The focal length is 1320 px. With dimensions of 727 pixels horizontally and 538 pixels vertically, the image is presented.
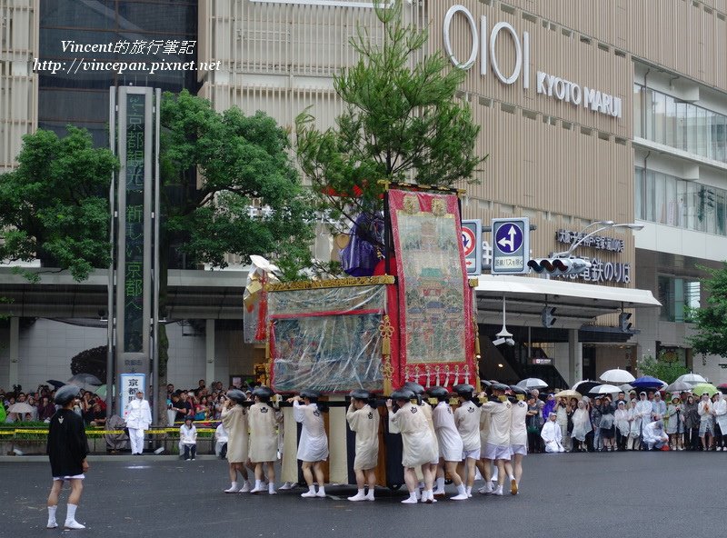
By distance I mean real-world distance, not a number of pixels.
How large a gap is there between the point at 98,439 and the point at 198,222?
6.60 metres

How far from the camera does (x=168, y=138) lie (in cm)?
3438

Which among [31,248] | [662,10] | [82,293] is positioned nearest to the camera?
[31,248]

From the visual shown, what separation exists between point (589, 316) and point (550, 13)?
11422 mm

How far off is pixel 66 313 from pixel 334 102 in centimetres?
1067

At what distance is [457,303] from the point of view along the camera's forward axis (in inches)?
779

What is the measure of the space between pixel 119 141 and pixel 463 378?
1608 centimetres

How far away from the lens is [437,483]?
61.8 feet

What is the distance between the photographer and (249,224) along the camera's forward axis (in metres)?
33.6

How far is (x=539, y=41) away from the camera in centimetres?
4856

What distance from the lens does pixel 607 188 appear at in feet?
169

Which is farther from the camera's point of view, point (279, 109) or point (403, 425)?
point (279, 109)

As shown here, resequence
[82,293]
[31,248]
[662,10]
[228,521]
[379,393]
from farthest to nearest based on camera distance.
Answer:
[662,10] → [82,293] → [31,248] → [379,393] → [228,521]

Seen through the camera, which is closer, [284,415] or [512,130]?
[284,415]

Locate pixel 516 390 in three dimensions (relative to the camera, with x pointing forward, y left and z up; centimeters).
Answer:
(2008, -233, -185)

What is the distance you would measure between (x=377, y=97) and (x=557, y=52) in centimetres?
2853

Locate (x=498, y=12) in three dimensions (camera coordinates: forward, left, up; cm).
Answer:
(4678, -479, 911)

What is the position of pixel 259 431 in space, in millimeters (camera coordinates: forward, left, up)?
(19531, 1541, -2403)

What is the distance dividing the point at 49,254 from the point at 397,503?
18072 millimetres

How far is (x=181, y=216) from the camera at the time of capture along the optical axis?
34312mm

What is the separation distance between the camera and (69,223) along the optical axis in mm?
32000

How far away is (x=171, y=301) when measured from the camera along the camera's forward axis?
41.0 metres

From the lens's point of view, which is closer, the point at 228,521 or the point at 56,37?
the point at 228,521
